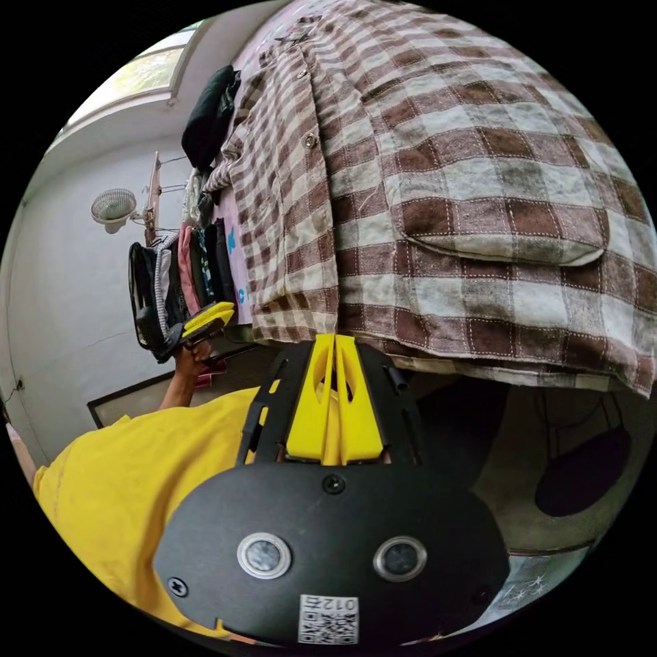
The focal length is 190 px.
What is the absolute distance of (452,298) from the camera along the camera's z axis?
13.0cm

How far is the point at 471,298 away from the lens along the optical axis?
12.0 cm

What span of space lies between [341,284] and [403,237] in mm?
91

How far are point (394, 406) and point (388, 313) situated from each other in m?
0.124

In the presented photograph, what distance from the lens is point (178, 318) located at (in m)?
0.563

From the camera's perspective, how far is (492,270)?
103mm

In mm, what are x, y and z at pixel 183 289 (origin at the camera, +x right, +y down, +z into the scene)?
(-525, -159, 564)

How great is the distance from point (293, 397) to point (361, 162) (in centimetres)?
22.8

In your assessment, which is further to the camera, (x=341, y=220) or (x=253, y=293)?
(x=253, y=293)

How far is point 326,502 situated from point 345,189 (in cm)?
24.8

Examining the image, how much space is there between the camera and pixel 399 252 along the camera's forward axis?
0.495 ft

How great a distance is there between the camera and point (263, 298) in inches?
15.86

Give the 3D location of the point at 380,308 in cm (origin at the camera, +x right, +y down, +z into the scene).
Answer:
(5.3, -2.5, 18.6)

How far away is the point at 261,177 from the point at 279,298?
0.276m

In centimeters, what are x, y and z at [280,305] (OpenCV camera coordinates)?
(-9.4, -5.5, 36.4)

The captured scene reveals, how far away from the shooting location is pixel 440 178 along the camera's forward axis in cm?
10.5

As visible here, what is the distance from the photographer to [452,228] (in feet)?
0.363

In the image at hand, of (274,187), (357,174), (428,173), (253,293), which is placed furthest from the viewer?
(253,293)

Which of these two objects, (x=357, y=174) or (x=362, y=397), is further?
(x=357, y=174)

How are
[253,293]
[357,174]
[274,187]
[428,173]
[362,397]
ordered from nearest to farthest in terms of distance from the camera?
[362,397]
[428,173]
[357,174]
[274,187]
[253,293]

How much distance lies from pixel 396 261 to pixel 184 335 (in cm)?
37.6

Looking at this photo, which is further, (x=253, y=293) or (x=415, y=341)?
(x=253, y=293)

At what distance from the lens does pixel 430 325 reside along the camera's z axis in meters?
0.146
